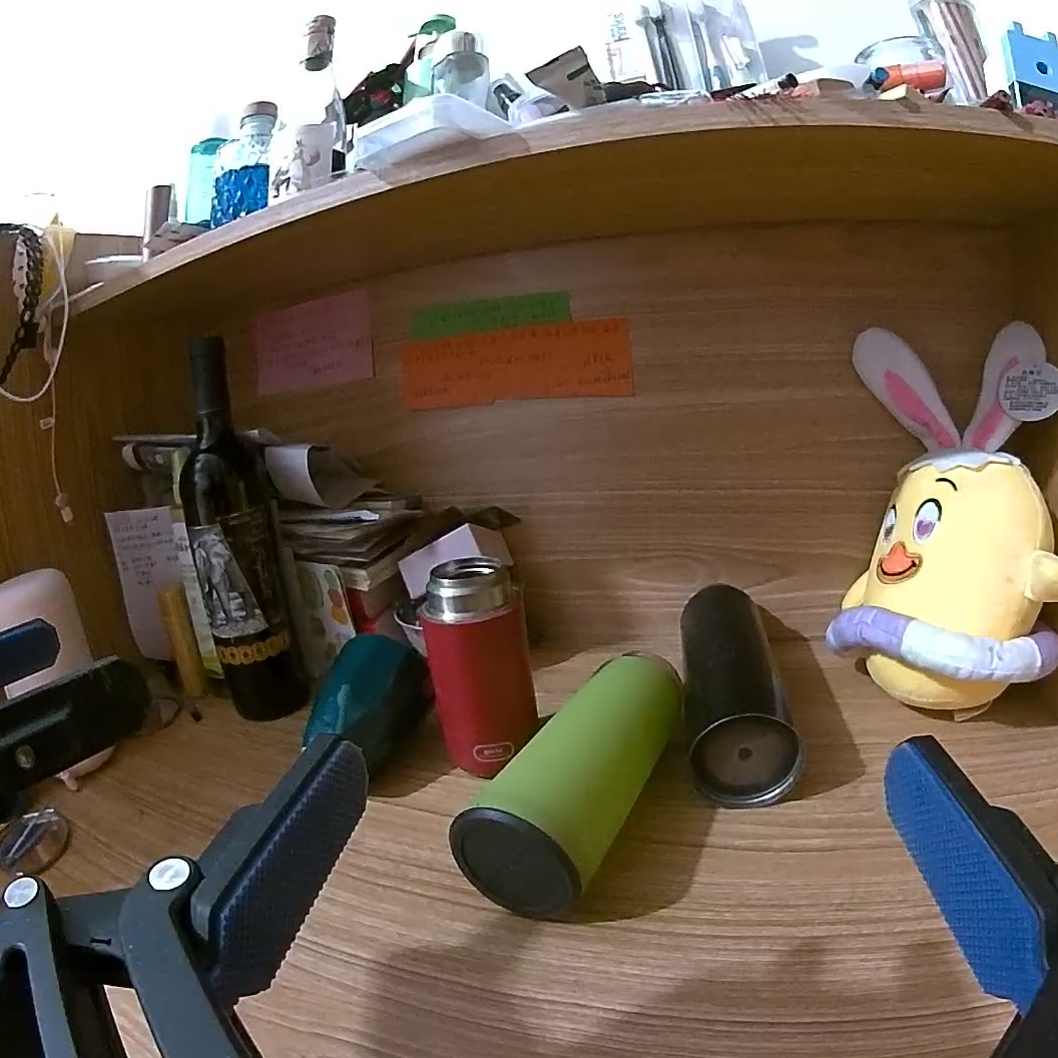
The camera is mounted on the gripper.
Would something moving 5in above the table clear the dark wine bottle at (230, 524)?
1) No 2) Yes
1
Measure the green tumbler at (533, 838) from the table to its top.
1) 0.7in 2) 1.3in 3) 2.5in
3
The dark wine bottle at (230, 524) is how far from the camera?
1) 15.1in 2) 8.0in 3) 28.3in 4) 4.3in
1
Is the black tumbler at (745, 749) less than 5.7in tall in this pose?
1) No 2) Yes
2
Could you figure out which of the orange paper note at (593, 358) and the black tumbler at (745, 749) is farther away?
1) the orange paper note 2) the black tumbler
1
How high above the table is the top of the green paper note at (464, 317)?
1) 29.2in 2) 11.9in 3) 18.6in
2
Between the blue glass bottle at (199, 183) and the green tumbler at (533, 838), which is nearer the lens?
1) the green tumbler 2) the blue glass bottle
1
